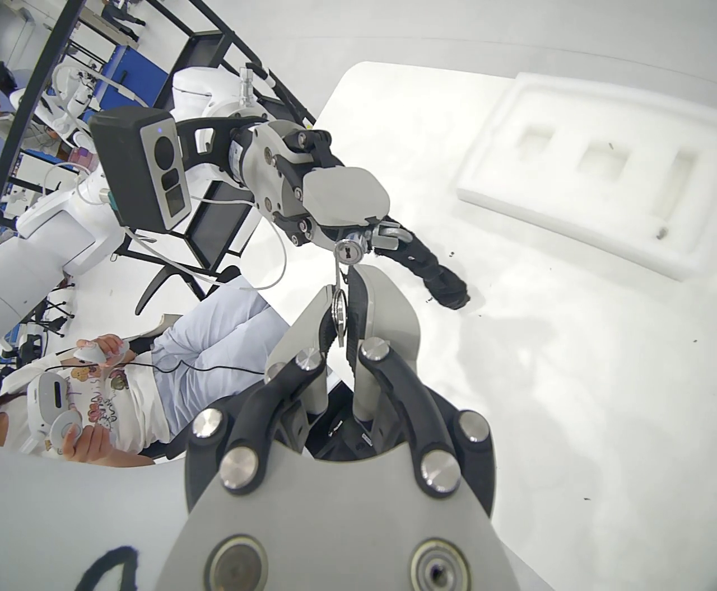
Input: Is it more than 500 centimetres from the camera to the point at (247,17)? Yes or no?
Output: no
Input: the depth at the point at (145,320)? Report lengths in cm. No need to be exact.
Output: 214 centimetres from the camera.
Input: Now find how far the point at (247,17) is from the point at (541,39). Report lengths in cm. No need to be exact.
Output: Looks like 250 centimetres.
